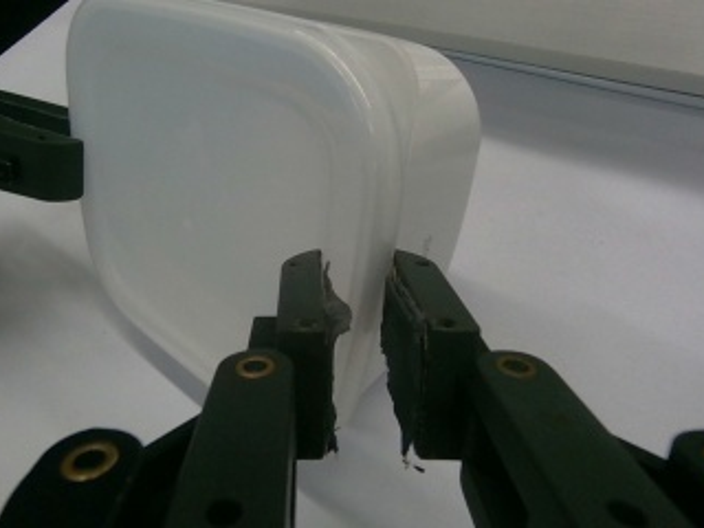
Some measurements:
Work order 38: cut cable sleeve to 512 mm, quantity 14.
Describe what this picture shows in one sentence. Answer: A white plastic container with rounded corners sits on a pale surface, with the dark jaws of a gripper in front of it and another dark gripper part touching it at the left.
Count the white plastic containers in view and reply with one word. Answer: One
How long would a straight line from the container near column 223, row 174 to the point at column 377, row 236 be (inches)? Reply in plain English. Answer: 2.1 inches
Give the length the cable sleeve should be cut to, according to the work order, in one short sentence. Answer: The cable sleeve should be cut to 512 mm.
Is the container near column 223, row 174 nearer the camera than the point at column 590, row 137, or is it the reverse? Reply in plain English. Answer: The container near column 223, row 174, it seems.
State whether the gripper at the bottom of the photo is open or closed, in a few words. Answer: Slightly open
